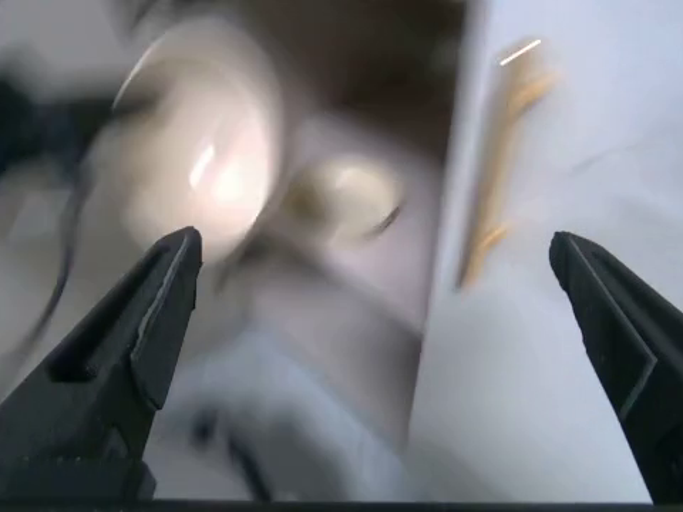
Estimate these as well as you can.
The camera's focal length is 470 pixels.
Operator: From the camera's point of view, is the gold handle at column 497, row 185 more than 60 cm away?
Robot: no
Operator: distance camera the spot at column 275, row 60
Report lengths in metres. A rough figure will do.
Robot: The spot at column 275, row 60 has a depth from the camera of 0.61 m.
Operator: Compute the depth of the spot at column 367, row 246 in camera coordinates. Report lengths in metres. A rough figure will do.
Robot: The camera is separated from the spot at column 367, row 246 by 0.55 m.
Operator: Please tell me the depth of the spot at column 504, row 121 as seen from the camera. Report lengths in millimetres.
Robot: From the viewpoint of this photo, the spot at column 504, row 121 is 236 mm away.
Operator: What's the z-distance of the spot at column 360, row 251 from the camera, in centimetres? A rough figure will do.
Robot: Measured from the camera, the spot at column 360, row 251 is 54 cm away.
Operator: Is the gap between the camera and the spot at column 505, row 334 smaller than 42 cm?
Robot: yes
